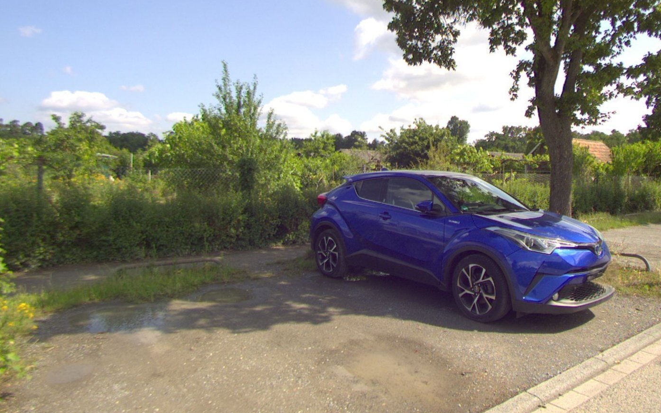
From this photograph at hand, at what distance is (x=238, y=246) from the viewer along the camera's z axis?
920cm

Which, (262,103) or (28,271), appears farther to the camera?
(262,103)

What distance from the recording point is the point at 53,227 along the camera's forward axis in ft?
24.6

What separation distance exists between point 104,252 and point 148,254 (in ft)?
2.11

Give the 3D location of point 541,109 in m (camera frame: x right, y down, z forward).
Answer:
(3.51, -1.55, 7.50)

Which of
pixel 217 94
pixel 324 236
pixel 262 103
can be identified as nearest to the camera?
pixel 324 236

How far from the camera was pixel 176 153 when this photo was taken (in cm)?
1417

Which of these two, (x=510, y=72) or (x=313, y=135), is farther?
(x=313, y=135)

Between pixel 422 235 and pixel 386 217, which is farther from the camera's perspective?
pixel 386 217

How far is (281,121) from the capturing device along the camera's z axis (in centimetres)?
1392

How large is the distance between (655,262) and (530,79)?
3816mm

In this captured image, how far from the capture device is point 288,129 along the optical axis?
579 inches

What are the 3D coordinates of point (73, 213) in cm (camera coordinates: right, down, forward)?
(-391, 9, 767)

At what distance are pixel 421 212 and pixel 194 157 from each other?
850 centimetres

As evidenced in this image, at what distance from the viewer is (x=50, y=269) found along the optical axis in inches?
293

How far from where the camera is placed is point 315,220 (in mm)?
7153

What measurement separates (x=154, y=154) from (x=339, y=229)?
9.53 metres

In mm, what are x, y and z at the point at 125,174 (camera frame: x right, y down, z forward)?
(-13200, -2043, 31896)

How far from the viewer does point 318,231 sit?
23.6ft

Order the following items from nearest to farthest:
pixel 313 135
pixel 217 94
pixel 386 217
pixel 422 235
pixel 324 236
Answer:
pixel 422 235
pixel 386 217
pixel 324 236
pixel 217 94
pixel 313 135

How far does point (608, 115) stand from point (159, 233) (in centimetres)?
768

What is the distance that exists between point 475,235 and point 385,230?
1369 mm

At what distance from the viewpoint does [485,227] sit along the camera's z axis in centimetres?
481
